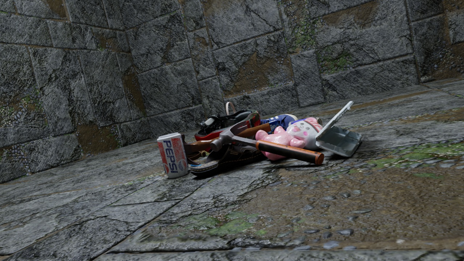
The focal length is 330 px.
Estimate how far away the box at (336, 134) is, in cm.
88.1
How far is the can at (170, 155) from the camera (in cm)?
107.8
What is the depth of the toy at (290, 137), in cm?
99.1
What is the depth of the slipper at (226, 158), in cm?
101.8
